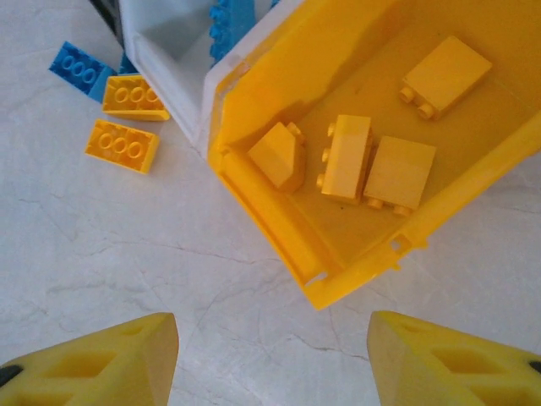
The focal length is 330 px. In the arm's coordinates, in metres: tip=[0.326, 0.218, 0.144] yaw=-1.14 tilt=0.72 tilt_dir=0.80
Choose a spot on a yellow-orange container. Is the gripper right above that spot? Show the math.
Yellow-orange container: at (279, 228)
Where the gripper would land: (320, 302)
Gap right in the picture ≈ -0.022 m
Gap up in the picture ≈ 0.040 m
Picture right, in the arm's axes = (cos(yaw), sin(yaw)) = (cos(-1.14), sin(-1.14)) = (0.418, -0.909)
Picture up, in the arm's axes = (-sin(yaw), cos(yaw)) = (0.909, 0.418)
Move = gap right × picture right + gap up × picture up = -0.022 × (0.418, -0.909) + 0.040 × (0.909, 0.418) = (0.027, 0.037) m
Goal = tip + move = (0.326, 0.218) + (0.027, 0.037) = (0.353, 0.255) m
Distance to move = √(0.027² + 0.037²) = 0.046 m
Lined up (within 0.02 m)? 0.046 ≥ 0.02, so no
